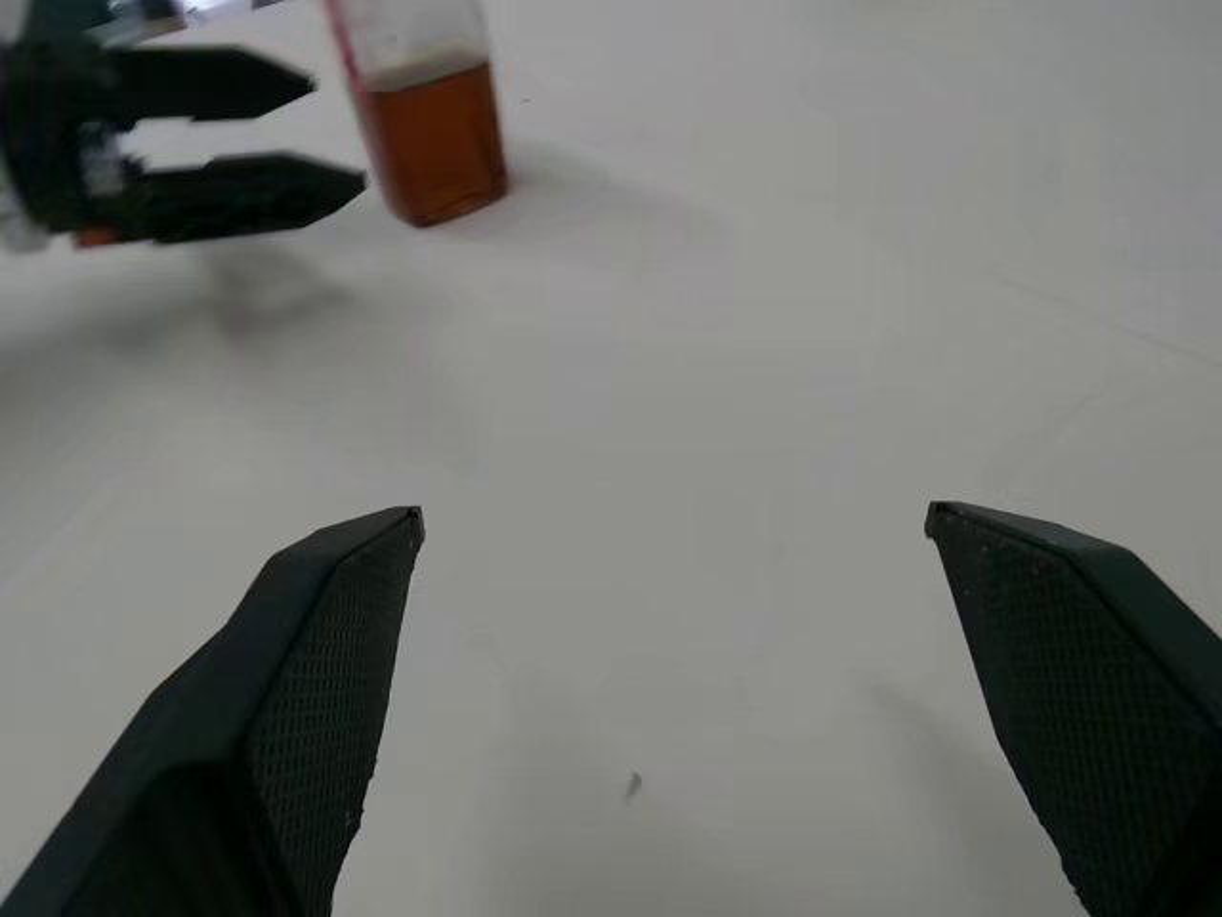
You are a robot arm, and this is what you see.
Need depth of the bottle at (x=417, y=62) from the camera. approx. 30.0 centimeters
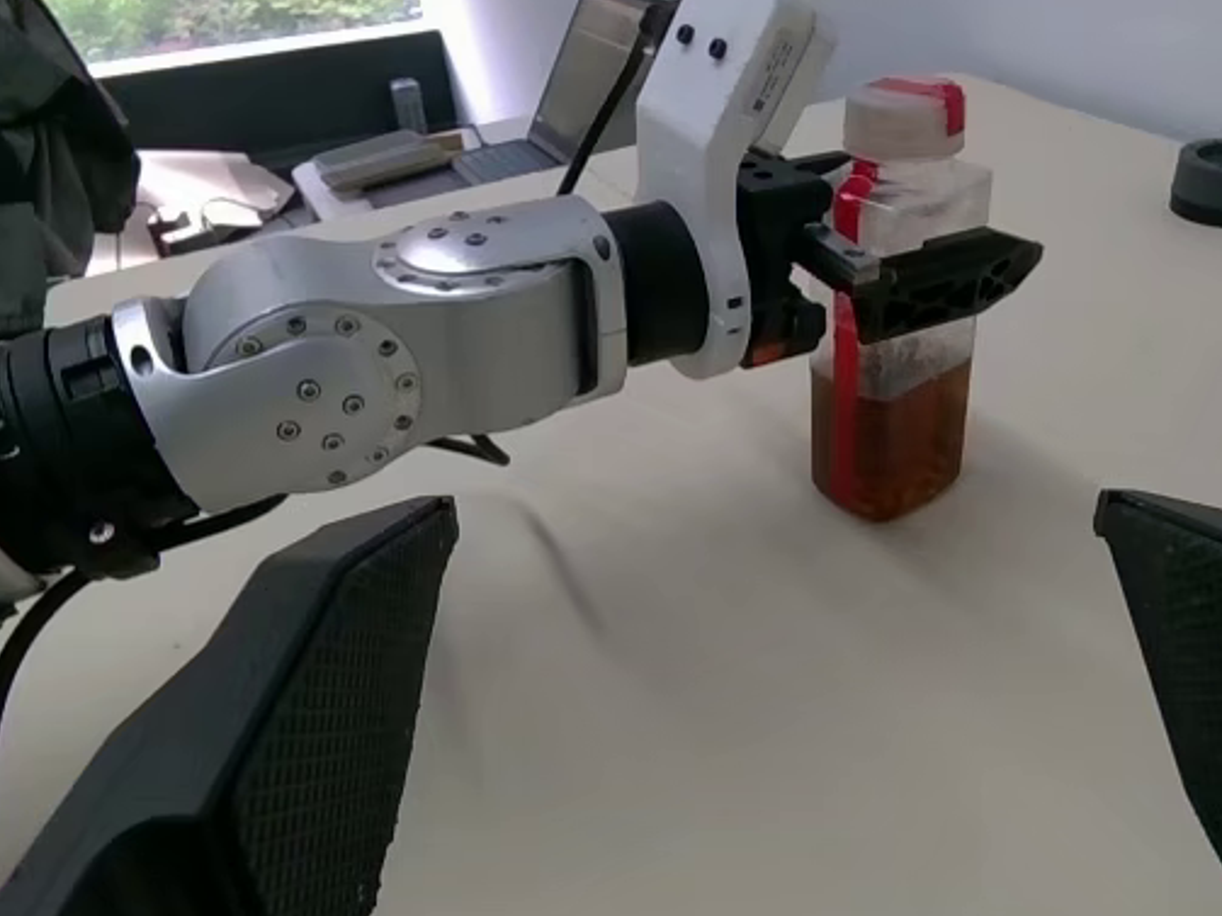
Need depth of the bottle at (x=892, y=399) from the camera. approx. 33.4 centimeters
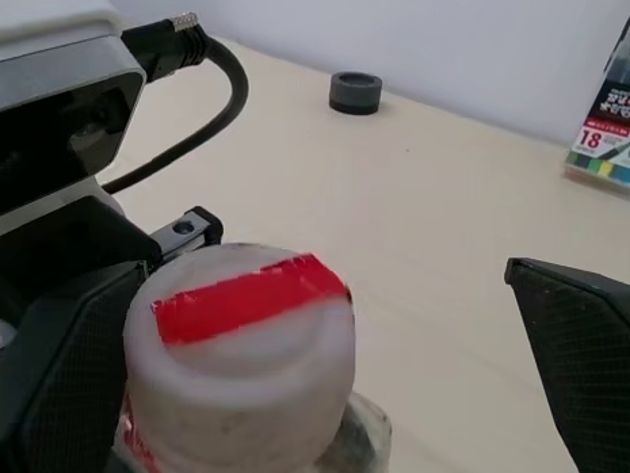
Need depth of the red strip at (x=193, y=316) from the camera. approx. 8.8 centimeters
